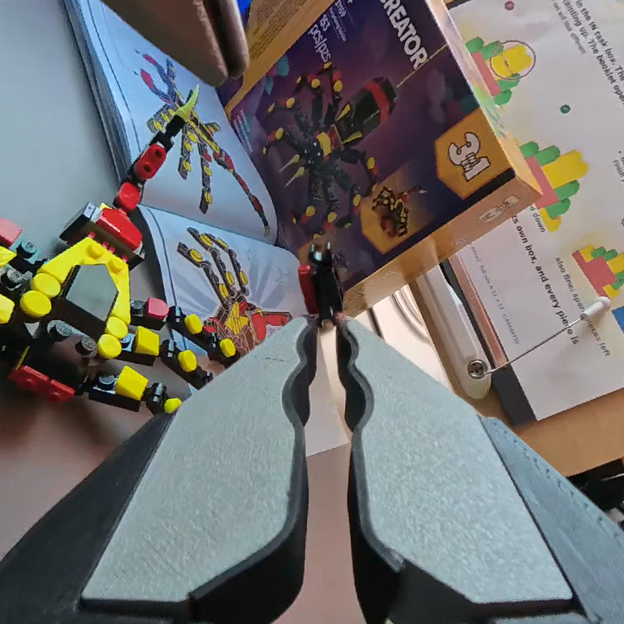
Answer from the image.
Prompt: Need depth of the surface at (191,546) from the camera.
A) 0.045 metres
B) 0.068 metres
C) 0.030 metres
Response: B) 0.068 metres

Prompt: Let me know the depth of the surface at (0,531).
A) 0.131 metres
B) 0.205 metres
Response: A) 0.131 metres

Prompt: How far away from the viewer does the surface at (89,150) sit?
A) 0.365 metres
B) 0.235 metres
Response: B) 0.235 metres

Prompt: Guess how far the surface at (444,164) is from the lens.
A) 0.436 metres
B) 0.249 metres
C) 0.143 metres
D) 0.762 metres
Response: B) 0.249 metres

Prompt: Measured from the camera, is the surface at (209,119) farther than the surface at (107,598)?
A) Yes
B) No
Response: A) Yes

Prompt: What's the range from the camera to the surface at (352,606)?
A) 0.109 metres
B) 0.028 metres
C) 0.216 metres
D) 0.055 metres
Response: C) 0.216 metres

